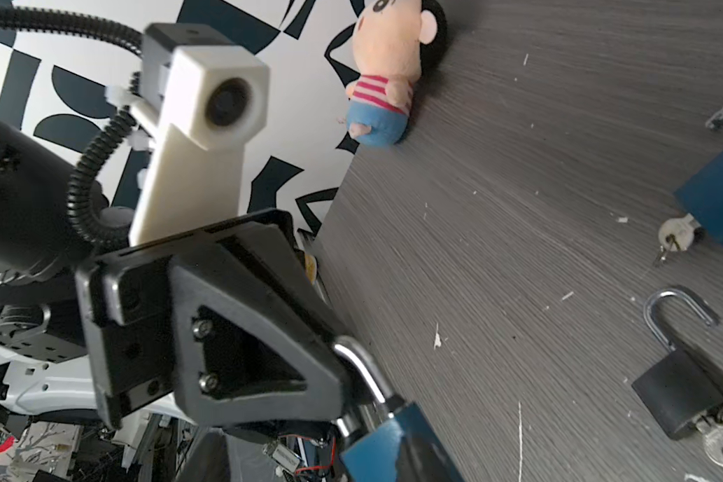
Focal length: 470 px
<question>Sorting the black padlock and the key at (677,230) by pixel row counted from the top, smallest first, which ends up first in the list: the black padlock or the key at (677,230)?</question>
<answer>the key</answer>
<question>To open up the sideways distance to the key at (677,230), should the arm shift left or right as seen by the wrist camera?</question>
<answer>left</answer>
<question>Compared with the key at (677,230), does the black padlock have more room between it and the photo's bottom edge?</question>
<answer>no</answer>
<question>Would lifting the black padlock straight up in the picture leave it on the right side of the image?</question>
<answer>yes</answer>
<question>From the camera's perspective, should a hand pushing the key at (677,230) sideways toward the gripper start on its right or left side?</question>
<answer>right</answer>
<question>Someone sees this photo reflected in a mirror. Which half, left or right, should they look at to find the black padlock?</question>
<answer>left</answer>
